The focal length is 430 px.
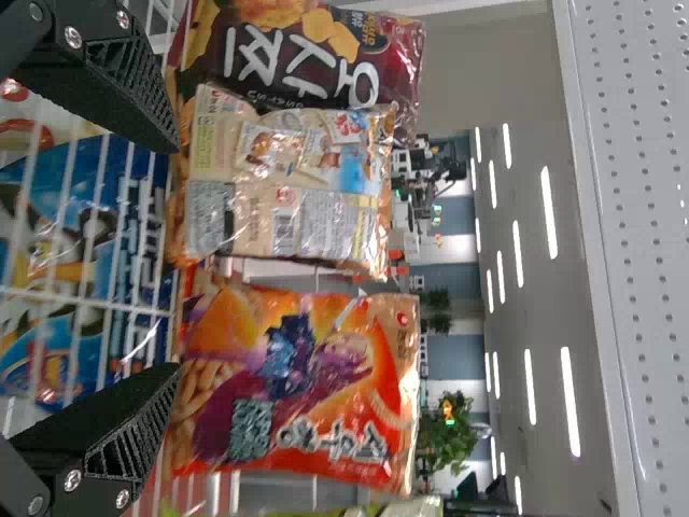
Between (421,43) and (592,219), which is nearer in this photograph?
(592,219)

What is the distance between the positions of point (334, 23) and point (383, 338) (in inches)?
11.89

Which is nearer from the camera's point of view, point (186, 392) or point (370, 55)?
point (186, 392)

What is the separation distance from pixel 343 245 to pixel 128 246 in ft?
0.647

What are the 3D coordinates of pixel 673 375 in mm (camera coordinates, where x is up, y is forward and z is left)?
(-91, 319, -246)

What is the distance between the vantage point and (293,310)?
35.9 cm

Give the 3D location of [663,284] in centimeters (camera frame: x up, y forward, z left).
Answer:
(-2.3, 33.3, -24.9)

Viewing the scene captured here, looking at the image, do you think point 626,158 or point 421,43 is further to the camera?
point 421,43

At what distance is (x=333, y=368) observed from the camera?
348 mm

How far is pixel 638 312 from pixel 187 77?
42.8 cm

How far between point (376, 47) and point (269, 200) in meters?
0.200

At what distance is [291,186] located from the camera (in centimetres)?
36.0

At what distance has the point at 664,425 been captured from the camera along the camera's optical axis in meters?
0.314

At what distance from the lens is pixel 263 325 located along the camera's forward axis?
34.6 centimetres

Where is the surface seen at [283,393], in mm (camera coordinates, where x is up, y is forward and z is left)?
(-108, 332, 51)

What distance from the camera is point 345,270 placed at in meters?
0.420

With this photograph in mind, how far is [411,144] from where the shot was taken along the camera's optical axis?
448 mm

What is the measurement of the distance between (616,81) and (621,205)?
0.384ft

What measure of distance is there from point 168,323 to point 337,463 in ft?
0.634

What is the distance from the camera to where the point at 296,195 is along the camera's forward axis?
0.362m

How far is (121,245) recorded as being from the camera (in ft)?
1.262
